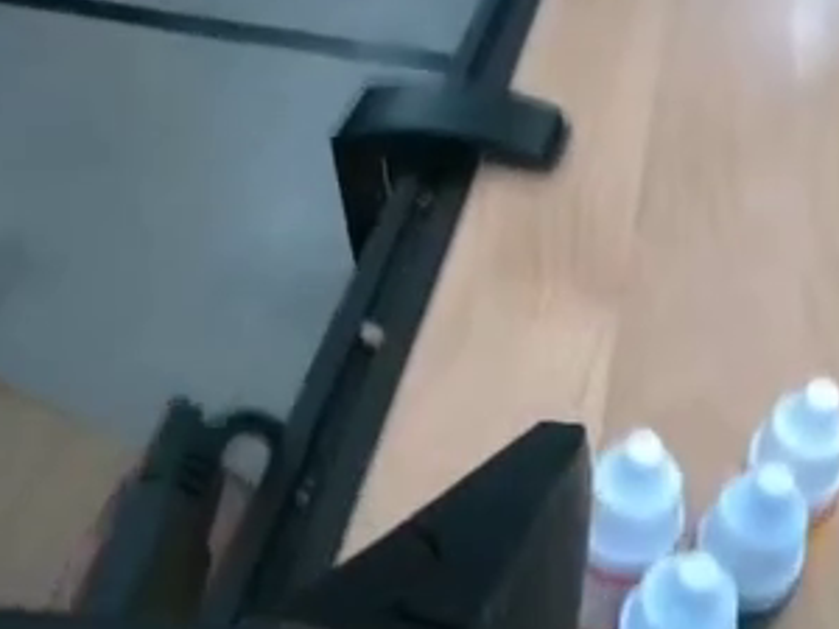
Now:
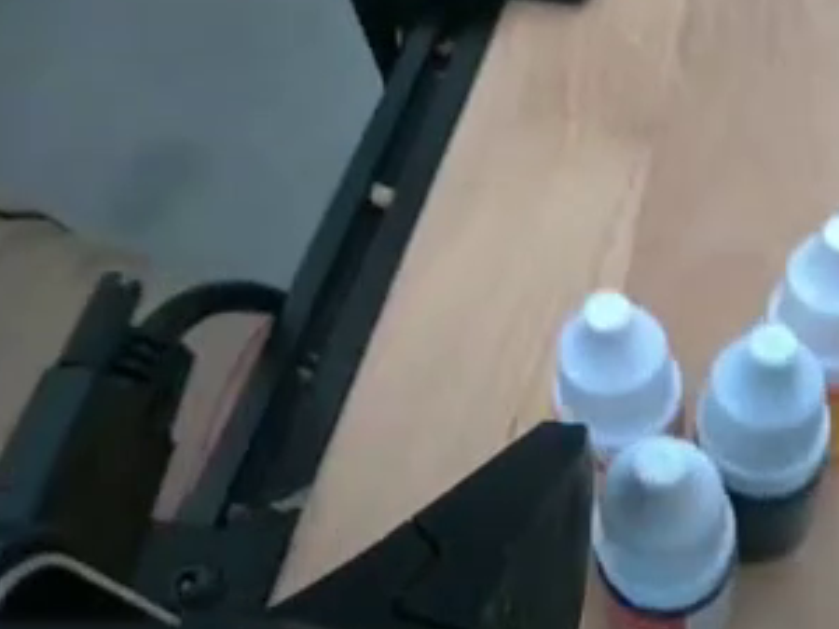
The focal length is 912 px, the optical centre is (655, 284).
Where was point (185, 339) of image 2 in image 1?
[223, 459]
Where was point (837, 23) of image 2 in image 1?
[766, 207]
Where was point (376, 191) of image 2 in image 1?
[366, 330]
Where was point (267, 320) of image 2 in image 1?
[268, 447]
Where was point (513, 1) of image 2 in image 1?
[484, 164]
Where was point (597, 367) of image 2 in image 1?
[630, 496]
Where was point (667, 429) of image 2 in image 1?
[675, 549]
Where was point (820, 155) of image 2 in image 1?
[759, 319]
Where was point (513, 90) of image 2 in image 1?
[490, 246]
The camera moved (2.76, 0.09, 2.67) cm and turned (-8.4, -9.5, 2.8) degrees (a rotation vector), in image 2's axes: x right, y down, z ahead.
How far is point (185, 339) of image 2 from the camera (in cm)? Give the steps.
Same point in image 1: (223, 459)
Lens distortion: small
Corrected for the turn = (223, 459) rotated by (8.4, 9.5, -2.8) degrees = (407, 332)
Disparity in x = 407 - 185 = 222 px
Pixels from centre = 407 - 655 = -248 px
Depth = (focal length * move right - pixels from centre * move ahead) / disparity = (912 * 2.76 - (-248) * 2.67) / 222 = (2517.12 - (-662.16)) / 222 = 3179.28 / 222 = 14.3 cm
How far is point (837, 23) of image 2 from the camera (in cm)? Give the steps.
Same point in image 1: (766, 207)
Lens distortion: small
Corrected for the turn = (766, 207) rotated by (8.4, 9.5, -2.8) degrees = (921, 55)
Disparity in x = 921 - 837 = 84 px
Pixels from centre = 921 - 655 = 266 px
Depth = (focal length * move right - pixels from centre * move ahead) / disparity = (912 * 2.76 - 266 * 2.67) / 84 = (2517.12 - 710.22) / 84 = 1806.9 / 84 = 21.5 cm
